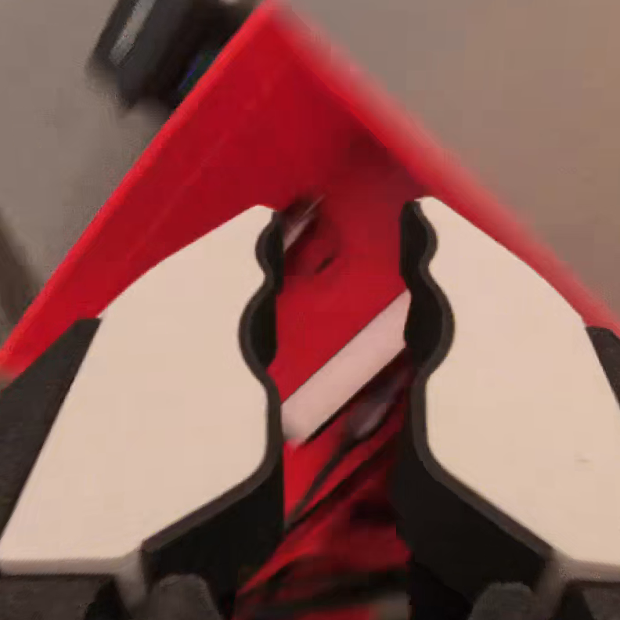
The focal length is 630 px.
**Question:** Guess how far the spot at (282, 60) is from the lens. Answer in inches.
**Answer:** 9.6

**Question:** How far off is the red bin at (250, 137) from whoever took this picture? Answer in inches.
**Answer:** 10.7

**Question:** How distant is the spot at (225, 211) from the red bin at (250, 137)? Answer in inches.
**Answer:** 1.8

**Question:** What's the camera depth reading for the spot at (130, 502)? Answer in inches.
**Answer:** 2.8

